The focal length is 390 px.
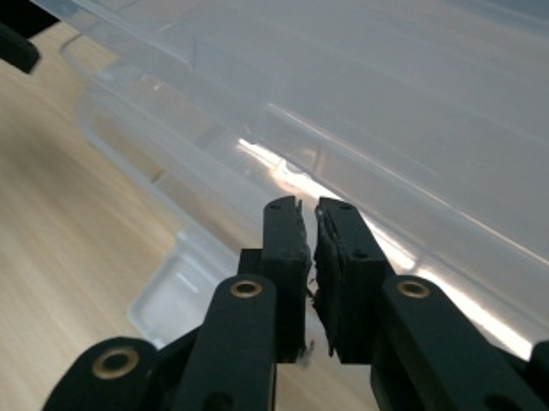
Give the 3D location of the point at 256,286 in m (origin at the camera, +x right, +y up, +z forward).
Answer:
(-0.003, -0.016, 0.075)

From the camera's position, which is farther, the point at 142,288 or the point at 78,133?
the point at 78,133

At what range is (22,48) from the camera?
0.288 metres

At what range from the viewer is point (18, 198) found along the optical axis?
1.091 ft

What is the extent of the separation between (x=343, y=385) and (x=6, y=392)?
21.7 cm

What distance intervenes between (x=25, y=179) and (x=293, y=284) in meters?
0.352

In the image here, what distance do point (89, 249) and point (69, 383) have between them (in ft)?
0.891

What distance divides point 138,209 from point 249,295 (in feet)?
0.876

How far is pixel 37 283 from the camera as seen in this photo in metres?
0.287

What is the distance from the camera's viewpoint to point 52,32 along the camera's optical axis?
1.544ft

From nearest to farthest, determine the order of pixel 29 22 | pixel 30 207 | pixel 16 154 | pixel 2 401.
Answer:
pixel 2 401 → pixel 30 207 → pixel 16 154 → pixel 29 22

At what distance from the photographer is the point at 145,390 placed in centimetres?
5.4

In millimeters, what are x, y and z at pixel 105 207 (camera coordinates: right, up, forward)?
(-142, -2, 320)

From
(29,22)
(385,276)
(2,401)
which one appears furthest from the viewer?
(29,22)

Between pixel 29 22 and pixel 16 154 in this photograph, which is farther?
pixel 29 22

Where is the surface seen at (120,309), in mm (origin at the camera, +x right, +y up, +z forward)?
(-109, -74, 271)

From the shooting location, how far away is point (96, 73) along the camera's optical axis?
0.415 metres

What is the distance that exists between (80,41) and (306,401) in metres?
0.457

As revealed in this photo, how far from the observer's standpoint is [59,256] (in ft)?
0.976

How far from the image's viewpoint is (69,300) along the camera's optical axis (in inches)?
10.91

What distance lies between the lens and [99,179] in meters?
0.337

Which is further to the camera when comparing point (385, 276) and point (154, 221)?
point (154, 221)
